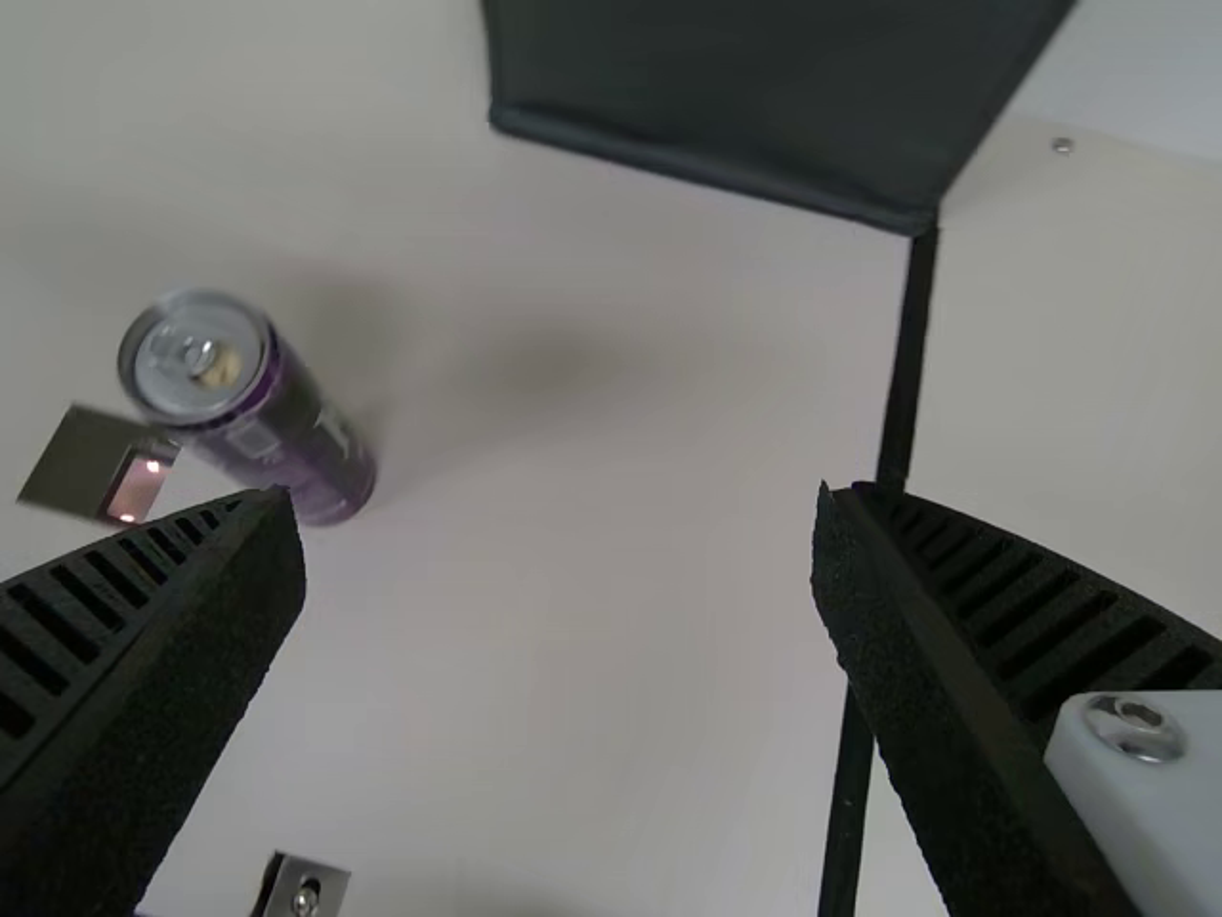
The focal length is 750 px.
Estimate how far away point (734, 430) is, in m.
0.432
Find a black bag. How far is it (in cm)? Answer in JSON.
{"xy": [745, 94], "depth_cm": 42.1}
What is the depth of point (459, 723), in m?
0.373
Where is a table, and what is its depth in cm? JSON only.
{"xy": [573, 650], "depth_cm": 38.7}
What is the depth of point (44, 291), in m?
0.437
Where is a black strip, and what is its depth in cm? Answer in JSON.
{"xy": [907, 363], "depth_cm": 45.3}
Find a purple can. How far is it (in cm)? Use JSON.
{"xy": [298, 444], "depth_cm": 30.8}
